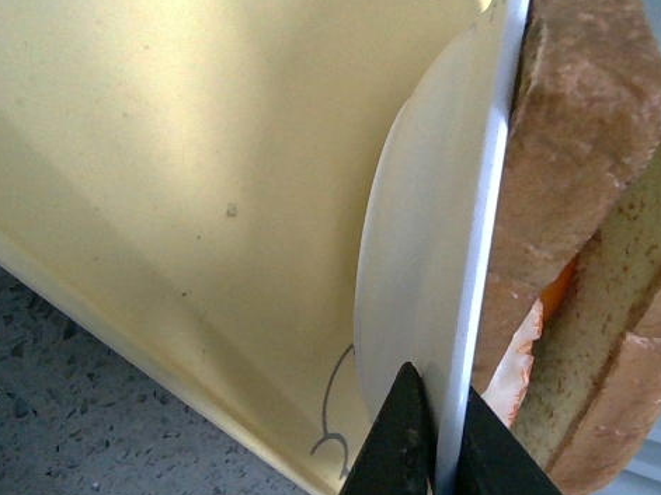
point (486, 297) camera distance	9.8 cm
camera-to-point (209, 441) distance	14.1 cm
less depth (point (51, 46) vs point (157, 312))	point (51, 46)
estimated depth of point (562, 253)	9.3 cm
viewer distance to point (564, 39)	7.9 cm
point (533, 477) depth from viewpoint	6.9 cm
